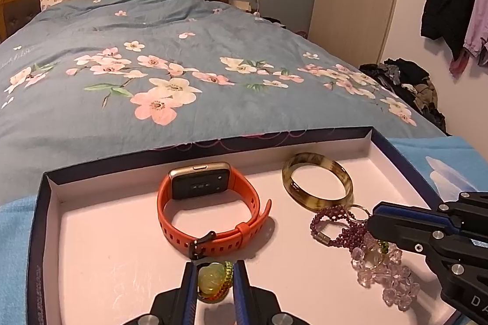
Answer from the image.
<question>How wide is the orange watch where the fingers would close on it?</question>
<answer>2.6 inches</answer>
<question>The orange watch — depth?</question>
<answer>7.2 inches</answer>
